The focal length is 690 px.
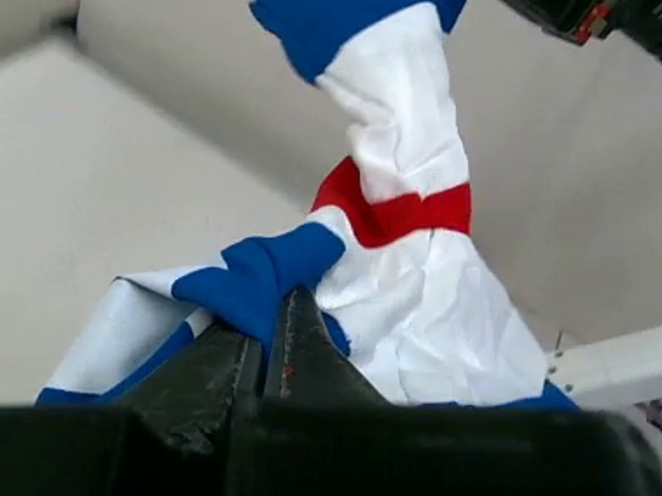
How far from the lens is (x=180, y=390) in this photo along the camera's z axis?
0.281 feet

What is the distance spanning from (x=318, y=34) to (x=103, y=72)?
30.85 inches

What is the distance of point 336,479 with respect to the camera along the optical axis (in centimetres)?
3.3

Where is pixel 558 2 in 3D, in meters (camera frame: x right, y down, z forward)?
(0.120, -0.130, 0.360)

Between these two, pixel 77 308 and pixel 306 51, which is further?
pixel 77 308

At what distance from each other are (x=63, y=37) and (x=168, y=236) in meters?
0.418

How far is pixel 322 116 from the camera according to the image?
0.954 meters

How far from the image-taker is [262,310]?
0.122 meters

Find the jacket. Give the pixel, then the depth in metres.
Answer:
(268, 289), 0.135 metres

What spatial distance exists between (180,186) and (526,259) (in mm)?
471

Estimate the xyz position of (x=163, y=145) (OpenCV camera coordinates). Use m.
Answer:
(-0.232, -0.141, 0.934)

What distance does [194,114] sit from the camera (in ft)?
3.416

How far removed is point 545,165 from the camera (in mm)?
848

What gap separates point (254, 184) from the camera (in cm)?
95.3

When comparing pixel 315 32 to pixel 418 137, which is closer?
pixel 418 137

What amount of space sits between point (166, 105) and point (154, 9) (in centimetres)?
14.5

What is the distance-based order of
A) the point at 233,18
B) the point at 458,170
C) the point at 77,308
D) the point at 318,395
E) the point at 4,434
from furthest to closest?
the point at 233,18
the point at 77,308
the point at 458,170
the point at 318,395
the point at 4,434

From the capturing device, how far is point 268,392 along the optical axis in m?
0.089
